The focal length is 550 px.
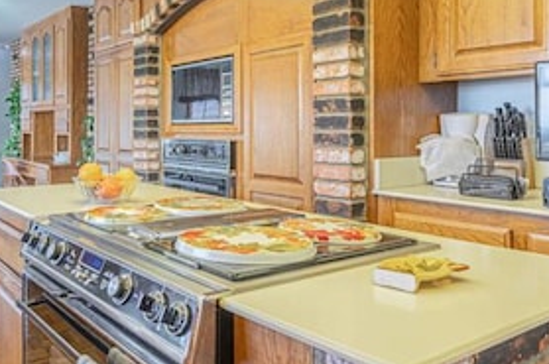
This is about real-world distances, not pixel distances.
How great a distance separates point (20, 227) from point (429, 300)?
1.27 metres

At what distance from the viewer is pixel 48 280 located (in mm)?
1422

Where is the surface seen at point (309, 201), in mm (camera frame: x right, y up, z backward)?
(142, -82, -2741)

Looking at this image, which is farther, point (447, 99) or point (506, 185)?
point (447, 99)

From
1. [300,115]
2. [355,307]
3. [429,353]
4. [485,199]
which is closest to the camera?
[429,353]

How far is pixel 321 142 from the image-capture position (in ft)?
8.58

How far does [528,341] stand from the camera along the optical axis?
3.33 feet

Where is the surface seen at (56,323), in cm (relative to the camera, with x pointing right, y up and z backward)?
(-57, -37, -139)

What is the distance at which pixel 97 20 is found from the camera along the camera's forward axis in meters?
4.33

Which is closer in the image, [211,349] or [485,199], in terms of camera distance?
[211,349]

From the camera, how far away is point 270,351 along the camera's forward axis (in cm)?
93

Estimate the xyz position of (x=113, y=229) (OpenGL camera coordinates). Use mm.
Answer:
(-435, -125, -1443)

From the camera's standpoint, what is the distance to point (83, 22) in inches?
194

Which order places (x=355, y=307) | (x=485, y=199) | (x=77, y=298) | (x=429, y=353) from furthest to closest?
(x=485, y=199)
(x=77, y=298)
(x=355, y=307)
(x=429, y=353)

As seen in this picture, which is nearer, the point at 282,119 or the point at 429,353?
the point at 429,353

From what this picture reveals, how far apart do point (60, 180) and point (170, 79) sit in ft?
6.05

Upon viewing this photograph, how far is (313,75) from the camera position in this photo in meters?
2.66

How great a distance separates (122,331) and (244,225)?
0.49 meters

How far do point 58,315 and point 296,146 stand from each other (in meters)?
1.66

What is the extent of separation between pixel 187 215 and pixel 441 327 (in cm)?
94

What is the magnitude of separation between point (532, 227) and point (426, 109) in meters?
0.84

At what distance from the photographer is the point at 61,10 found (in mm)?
4996

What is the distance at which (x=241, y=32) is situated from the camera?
3.10 m
